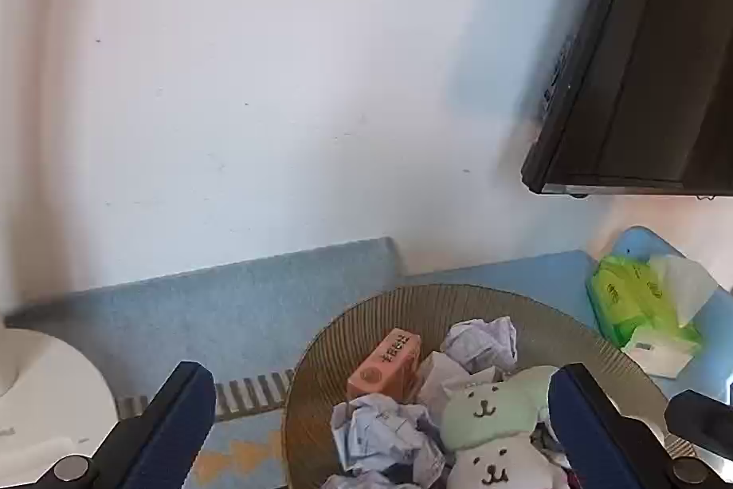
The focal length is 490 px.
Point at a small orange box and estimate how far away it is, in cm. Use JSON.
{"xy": [383, 364], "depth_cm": 27.8}
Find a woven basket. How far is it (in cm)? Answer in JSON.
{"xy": [319, 366], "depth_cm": 25.8}
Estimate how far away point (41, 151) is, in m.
0.236
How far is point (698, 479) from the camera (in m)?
0.065
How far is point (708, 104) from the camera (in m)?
0.380
